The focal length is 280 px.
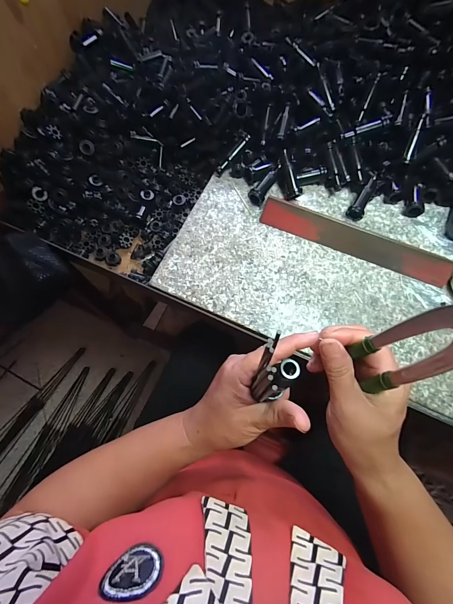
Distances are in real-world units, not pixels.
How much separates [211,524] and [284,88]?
21.03 inches

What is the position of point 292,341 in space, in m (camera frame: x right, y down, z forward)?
(0.056, 0.034, 0.242)

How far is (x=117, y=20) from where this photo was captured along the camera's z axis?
0.454 m

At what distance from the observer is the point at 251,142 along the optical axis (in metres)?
0.434

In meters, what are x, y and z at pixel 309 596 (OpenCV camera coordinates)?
(0.055, 0.195, 0.188)

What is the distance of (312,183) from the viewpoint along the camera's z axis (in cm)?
42.5

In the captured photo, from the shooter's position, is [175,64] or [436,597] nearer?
[436,597]

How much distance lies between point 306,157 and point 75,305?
3.257 ft

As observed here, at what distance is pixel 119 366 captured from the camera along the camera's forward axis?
3.603 ft

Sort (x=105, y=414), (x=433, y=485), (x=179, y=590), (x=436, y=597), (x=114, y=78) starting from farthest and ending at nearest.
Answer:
(x=105, y=414) → (x=433, y=485) → (x=114, y=78) → (x=436, y=597) → (x=179, y=590)

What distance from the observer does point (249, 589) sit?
0.182 m

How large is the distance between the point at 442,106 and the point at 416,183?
10.4cm

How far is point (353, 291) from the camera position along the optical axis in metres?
0.377

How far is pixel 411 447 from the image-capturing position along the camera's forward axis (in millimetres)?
780

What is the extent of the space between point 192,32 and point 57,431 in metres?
1.205

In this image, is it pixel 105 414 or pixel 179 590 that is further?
pixel 105 414

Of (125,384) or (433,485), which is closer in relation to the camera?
(433,485)

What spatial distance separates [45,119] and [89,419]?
0.989 m

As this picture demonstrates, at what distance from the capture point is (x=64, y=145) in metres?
0.395

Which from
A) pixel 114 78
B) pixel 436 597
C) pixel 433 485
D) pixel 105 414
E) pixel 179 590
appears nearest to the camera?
pixel 179 590

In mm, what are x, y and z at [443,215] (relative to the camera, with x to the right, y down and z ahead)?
(325, -129, 425)

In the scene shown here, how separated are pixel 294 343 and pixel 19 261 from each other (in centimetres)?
33.1

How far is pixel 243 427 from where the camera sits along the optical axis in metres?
0.235
